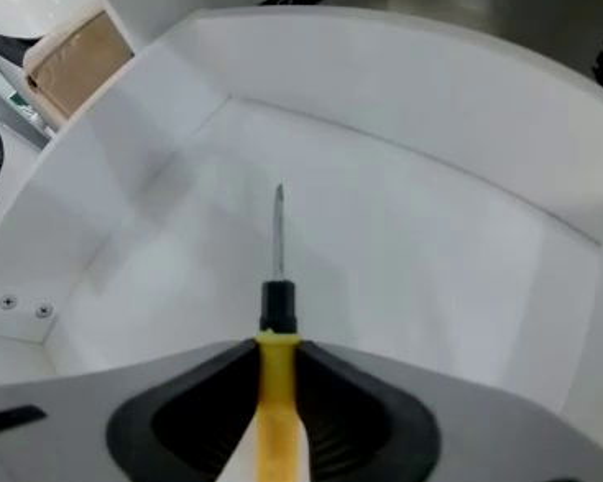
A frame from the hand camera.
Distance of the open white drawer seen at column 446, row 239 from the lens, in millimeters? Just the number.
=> 131
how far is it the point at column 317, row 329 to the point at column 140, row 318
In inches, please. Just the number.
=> 4.6
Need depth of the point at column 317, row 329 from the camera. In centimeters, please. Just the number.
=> 12.7
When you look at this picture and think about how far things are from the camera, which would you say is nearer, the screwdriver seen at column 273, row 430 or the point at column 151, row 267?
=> screwdriver seen at column 273, row 430
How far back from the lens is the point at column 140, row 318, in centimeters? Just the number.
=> 14.4
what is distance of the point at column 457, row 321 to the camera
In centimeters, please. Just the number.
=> 11.6
